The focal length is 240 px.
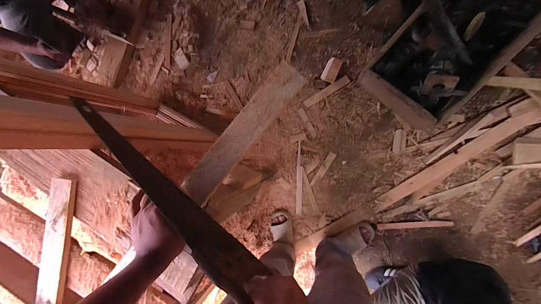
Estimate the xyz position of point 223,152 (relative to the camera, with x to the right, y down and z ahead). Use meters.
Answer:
(-0.085, 0.001, 0.423)

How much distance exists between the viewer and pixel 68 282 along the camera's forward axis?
531 millimetres

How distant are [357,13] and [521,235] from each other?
3.665 ft

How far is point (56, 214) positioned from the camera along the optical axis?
0.522m

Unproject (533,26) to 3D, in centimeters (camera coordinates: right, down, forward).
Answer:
(89.1, -42.5, 79.5)

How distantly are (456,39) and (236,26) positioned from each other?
0.940m

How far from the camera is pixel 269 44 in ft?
3.784

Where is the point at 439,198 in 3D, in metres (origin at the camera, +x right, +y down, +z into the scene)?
(0.727, 0.199, 1.014)

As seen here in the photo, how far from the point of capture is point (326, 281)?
2.367ft

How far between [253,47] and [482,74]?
0.941 meters

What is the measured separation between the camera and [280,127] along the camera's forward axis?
1.135 m

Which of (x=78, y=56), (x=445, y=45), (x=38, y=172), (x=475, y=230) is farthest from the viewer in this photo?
(x=78, y=56)

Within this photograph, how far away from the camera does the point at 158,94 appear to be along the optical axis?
1233mm

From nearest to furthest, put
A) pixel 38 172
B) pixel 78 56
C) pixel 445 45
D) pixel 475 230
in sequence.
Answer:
pixel 38 172 < pixel 445 45 < pixel 475 230 < pixel 78 56

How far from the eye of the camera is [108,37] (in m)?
1.244

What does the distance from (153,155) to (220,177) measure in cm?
74.1

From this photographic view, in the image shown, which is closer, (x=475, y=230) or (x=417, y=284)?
(x=417, y=284)

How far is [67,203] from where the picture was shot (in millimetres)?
524

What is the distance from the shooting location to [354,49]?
107.7 centimetres

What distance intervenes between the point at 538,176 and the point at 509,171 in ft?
0.344

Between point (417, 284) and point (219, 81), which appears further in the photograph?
point (219, 81)

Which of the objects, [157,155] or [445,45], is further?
[157,155]

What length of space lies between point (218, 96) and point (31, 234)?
0.867m
